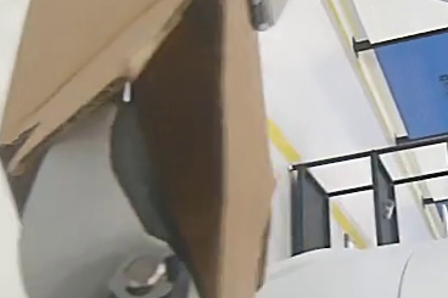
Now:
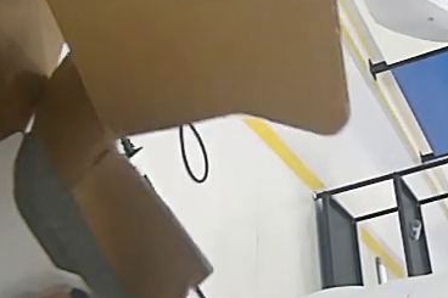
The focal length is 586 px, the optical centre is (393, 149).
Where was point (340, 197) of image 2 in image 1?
[315, 171]
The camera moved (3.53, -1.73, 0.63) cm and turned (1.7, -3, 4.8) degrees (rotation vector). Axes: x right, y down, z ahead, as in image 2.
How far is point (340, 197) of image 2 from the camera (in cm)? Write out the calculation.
Same point in image 1: (315, 171)
Lens distortion: small
With the camera's turn undone = (315, 171) rotated by (-1.7, 3, -4.8) degrees = (349, 193)
Disparity in x = 349 − 340 = 9 px, too small to triangulate
Depth ≈ 290.3 cm
